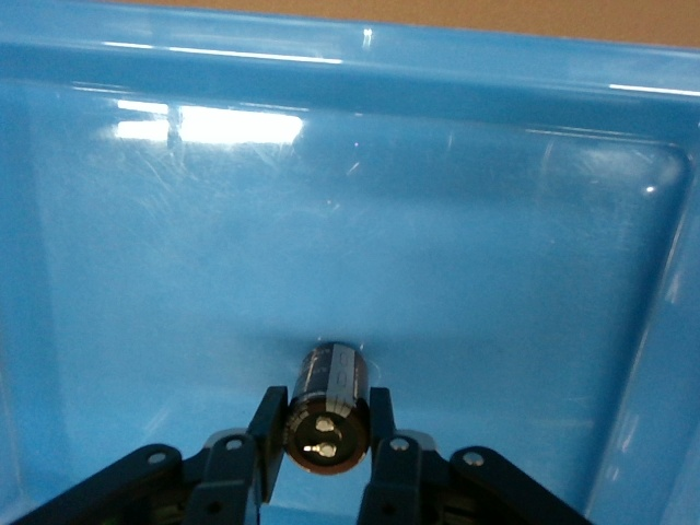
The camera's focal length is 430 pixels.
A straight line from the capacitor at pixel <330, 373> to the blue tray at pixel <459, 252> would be three inches long.
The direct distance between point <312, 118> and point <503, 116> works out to three inches.
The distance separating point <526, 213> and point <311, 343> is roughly four inches.
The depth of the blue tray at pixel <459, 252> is seven inches.
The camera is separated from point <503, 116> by six inches.
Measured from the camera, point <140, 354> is eight inches away.
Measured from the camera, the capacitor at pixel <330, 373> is six inches away.
